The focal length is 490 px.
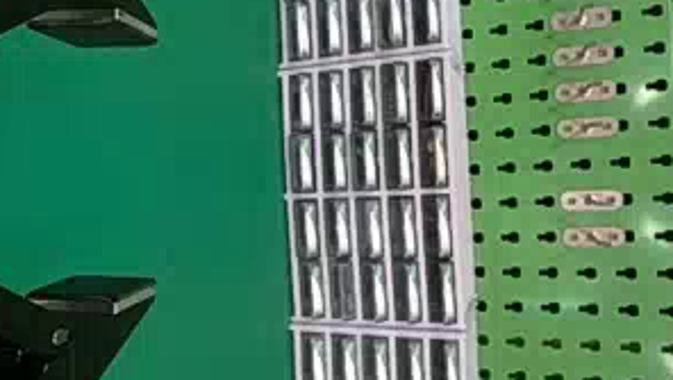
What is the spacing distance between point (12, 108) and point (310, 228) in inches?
14.86

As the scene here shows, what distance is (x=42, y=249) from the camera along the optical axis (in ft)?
1.10

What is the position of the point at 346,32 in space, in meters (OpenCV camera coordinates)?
(0.013, -0.197, 0.605)

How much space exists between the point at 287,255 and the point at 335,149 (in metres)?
0.15

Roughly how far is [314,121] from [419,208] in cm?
17.1

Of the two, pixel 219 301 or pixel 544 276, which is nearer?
pixel 219 301

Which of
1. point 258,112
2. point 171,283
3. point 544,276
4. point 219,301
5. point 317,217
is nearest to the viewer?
point 171,283

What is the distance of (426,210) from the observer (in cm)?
58.5

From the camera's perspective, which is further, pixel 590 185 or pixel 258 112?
pixel 590 185

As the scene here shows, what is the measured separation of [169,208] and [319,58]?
284 mm

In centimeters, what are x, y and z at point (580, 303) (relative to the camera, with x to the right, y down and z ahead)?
(33.8, 15.7, 66.4)

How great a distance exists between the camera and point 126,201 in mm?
403

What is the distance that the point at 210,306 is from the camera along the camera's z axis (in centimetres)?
50.4

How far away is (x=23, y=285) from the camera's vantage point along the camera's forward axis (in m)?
0.32

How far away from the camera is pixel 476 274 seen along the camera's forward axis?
0.71 m

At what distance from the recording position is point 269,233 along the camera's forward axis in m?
0.61

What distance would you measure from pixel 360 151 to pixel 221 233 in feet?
0.64

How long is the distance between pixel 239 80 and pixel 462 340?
39.5 centimetres

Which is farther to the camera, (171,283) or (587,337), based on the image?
(587,337)

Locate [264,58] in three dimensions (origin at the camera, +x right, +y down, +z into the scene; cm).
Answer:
(-8.8, -16.5, 61.0)

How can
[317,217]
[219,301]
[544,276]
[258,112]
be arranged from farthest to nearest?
[544,276] → [317,217] → [258,112] → [219,301]

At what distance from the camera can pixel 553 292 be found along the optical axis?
67.7 centimetres

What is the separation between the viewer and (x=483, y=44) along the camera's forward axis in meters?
0.69
